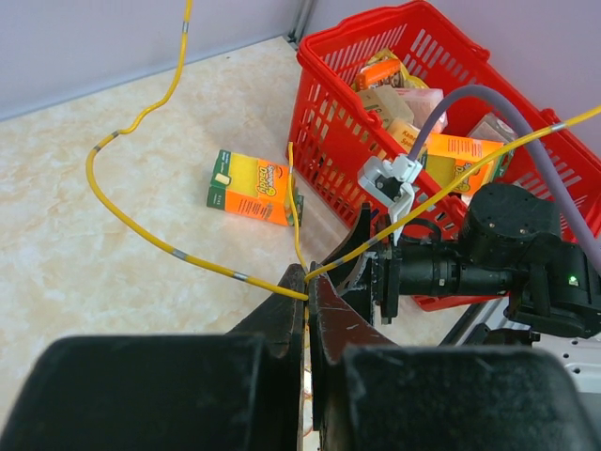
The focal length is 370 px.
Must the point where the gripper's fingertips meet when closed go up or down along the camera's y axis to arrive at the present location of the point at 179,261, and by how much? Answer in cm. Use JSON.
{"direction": "down", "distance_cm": 3.4}

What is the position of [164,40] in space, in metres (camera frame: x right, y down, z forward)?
(-0.257, -0.339, 0.665)

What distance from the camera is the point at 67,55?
0.564 m

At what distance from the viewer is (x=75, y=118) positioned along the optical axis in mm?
596

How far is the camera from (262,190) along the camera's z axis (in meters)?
0.564

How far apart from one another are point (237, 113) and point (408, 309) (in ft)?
1.578

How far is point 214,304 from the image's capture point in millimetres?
532

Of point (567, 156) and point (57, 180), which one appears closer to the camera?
point (57, 180)

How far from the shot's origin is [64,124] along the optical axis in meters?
0.585

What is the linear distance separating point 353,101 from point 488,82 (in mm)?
309

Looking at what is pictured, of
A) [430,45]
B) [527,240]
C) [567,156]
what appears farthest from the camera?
[430,45]

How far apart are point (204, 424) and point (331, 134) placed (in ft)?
1.758

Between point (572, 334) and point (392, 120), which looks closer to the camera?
point (572, 334)

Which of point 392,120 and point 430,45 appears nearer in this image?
point 392,120

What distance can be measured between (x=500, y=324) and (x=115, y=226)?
0.678m

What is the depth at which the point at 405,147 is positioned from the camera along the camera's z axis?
57.0 cm

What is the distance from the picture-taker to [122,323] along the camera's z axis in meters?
0.483

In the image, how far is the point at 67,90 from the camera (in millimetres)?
606

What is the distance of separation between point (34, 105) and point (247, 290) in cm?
45.5

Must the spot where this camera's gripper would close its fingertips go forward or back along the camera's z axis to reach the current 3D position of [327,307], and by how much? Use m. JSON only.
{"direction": "back", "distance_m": 0.053}

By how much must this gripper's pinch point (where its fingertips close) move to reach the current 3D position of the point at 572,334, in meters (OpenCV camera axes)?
(0.230, 0.075, 0.164)

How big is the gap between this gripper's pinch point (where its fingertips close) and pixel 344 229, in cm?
51.6

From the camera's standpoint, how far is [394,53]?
691mm

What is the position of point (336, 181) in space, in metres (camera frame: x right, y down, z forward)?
(0.051, -0.073, 0.602)

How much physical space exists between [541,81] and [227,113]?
1.786 ft

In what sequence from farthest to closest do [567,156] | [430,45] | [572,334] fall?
[430,45]
[567,156]
[572,334]

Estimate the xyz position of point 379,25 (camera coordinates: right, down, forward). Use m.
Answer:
(0.119, -0.320, 0.582)
